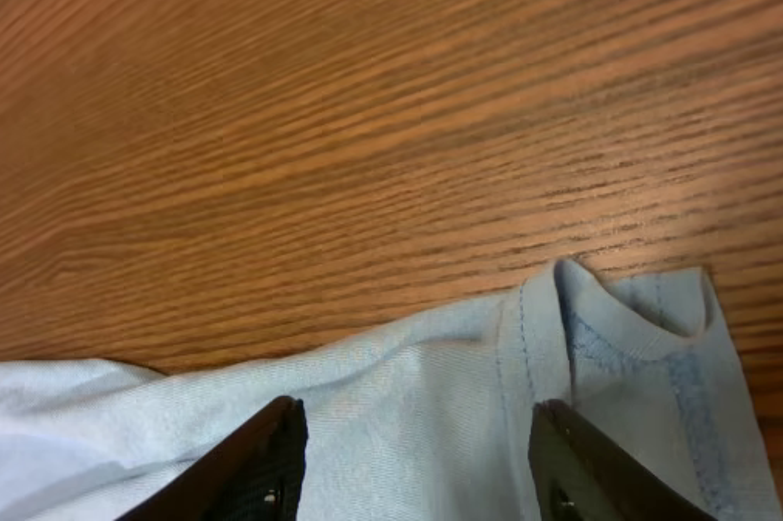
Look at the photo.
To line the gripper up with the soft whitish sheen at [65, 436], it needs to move one hundred forty-seven millimetres to the left.
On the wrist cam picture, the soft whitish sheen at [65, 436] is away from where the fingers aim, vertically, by ninety millimetres down.
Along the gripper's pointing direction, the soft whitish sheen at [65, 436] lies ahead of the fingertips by eighty-three millimetres.
